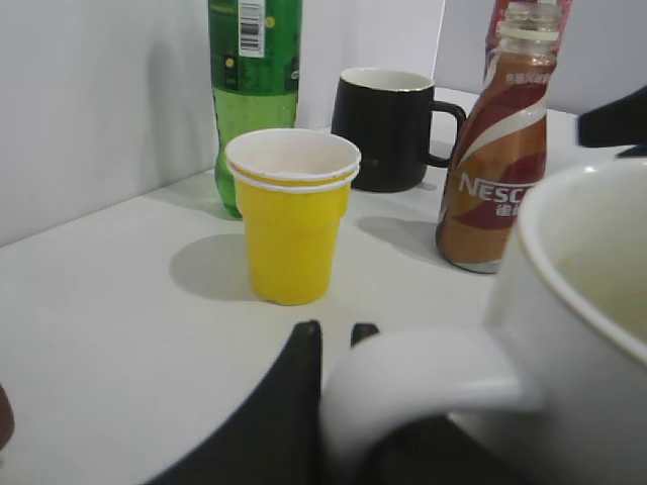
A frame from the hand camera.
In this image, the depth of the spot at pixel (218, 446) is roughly 7.0 cm.
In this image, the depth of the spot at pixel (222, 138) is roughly 34.5 cm.
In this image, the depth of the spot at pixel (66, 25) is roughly 30.1 cm.
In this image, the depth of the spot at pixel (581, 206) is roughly 9.9 cm.
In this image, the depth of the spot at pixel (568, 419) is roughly 6.8 cm.
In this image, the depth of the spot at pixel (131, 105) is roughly 35.5 cm.
